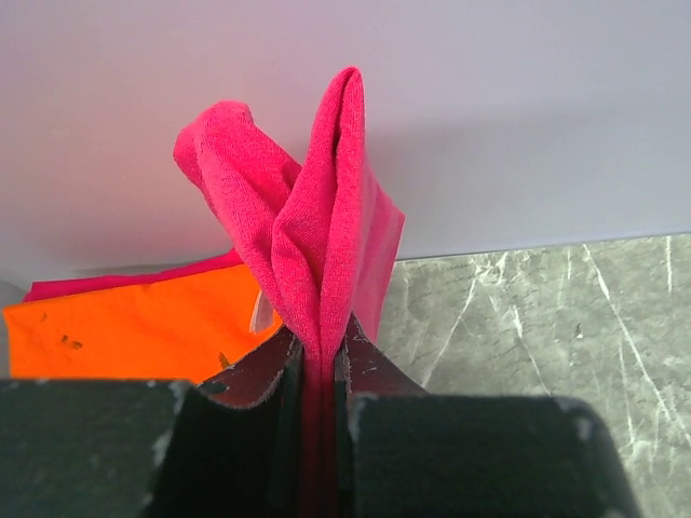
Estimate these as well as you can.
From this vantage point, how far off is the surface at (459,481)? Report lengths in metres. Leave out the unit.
0.029
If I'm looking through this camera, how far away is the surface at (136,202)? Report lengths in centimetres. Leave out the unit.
29.2
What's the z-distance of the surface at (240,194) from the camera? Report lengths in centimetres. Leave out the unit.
12.6
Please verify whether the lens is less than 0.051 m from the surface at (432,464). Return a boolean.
true
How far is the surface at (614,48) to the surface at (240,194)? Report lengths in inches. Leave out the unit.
7.6
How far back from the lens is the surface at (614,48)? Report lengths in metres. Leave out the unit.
0.199
